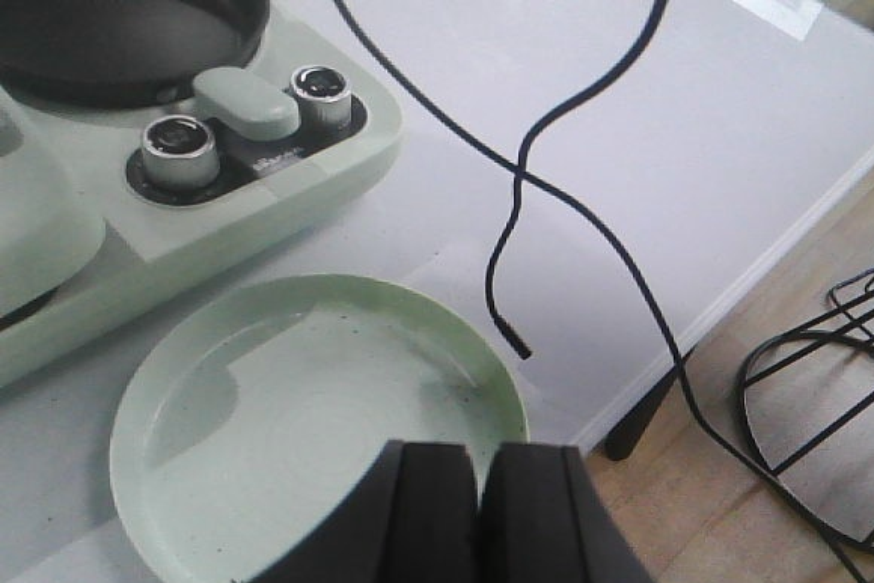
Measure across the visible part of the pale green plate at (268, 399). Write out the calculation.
Physical size: about 18.2 cm
Edge pixels: (115, 496), (475, 333)
Size in the image = sqrt((475 - 115)^2 + (496 - 333)^2) = 395 px
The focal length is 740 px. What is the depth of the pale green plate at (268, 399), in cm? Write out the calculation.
Distance = focal length * physical size / size in the image = 740 * 18.2 / 395 = 34.1 cm
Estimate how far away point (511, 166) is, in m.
0.506
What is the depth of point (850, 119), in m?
0.628
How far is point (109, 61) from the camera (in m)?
0.407
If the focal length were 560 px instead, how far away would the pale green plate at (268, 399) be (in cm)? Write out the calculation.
Distance = focal length * physical size / size in the image = 560 * 18.2 / 395 = 25.8 cm
